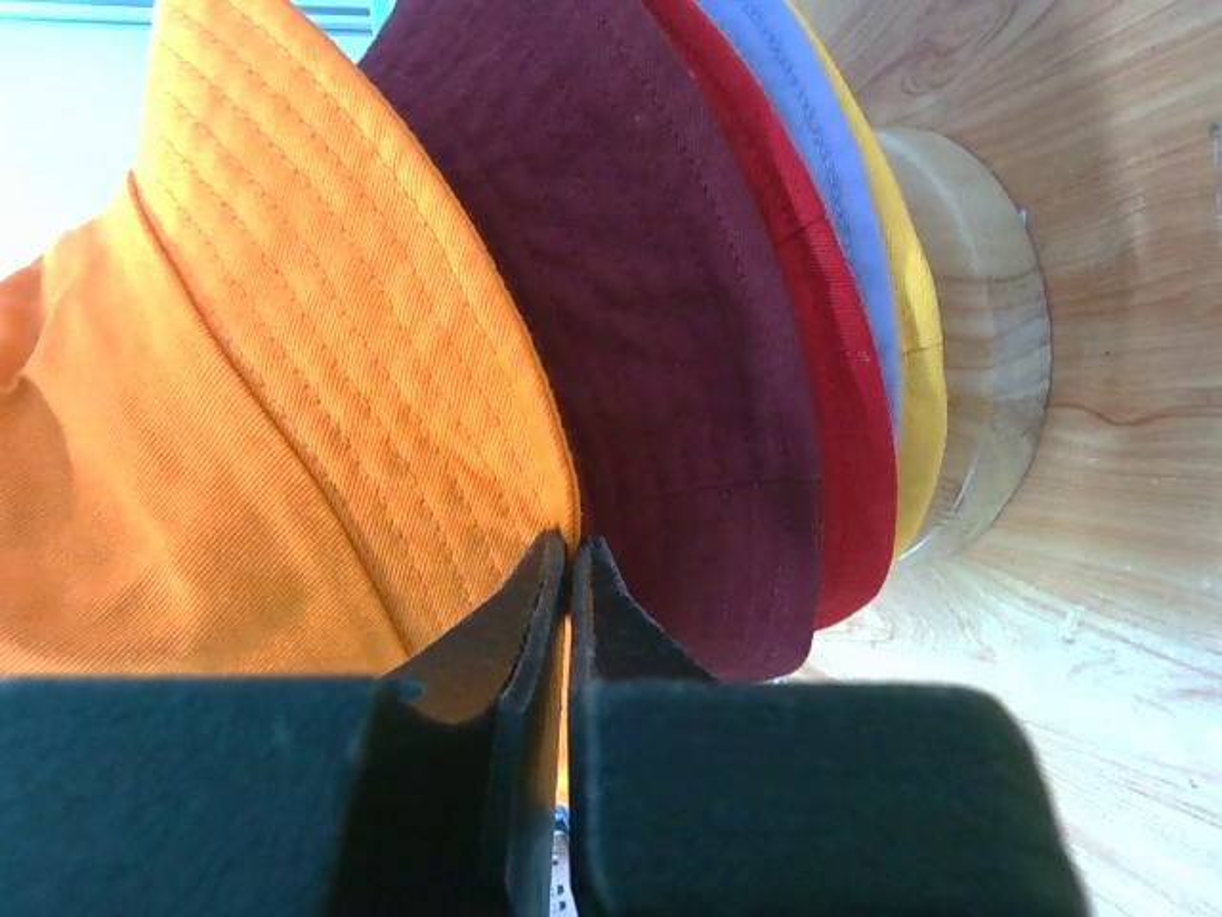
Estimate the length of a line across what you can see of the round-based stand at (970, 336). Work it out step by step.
Physical size ≈ 11.8 cm
Edge pixels: (958, 145), (983, 530)
Size in pixels = √((983 − 958)² + (530 − 145)²) = 386 px
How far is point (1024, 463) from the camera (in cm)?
21.6
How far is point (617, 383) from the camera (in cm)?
15.6
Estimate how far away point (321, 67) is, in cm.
13.3
